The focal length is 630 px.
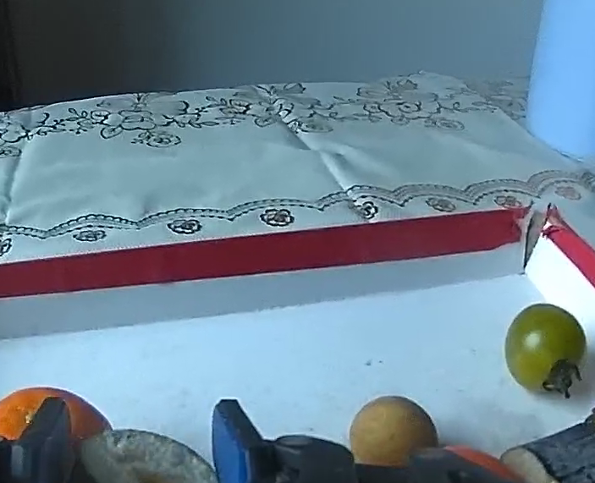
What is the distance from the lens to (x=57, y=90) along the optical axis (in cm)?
118.2

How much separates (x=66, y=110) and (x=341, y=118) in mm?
235

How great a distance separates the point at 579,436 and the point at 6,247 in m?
0.290

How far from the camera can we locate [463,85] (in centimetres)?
61.4

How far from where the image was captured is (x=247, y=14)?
110.6cm

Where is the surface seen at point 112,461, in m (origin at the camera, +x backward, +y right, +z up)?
(-0.121, -0.037, -0.046)

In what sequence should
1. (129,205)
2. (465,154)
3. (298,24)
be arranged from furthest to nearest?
1. (298,24)
2. (465,154)
3. (129,205)

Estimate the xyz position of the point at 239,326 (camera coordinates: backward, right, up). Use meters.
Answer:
(-0.262, -0.024, -0.035)

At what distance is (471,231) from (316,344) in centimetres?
9.6

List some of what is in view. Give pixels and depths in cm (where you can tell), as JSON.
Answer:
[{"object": "white floor", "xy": [204, 350], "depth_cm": 24.8}, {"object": "round orange mandarin", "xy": [14, 413]}, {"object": "small tan round fruit", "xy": [393, 430], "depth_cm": 19.0}]

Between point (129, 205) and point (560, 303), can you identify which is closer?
point (560, 303)

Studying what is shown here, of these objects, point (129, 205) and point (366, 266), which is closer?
point (366, 266)

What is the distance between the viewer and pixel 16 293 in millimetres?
240

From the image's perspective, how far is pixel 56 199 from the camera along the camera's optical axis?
368mm

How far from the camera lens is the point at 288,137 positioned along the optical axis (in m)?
0.466

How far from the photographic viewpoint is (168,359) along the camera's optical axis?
24.2 centimetres

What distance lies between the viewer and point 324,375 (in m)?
0.241

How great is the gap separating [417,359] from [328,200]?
149mm
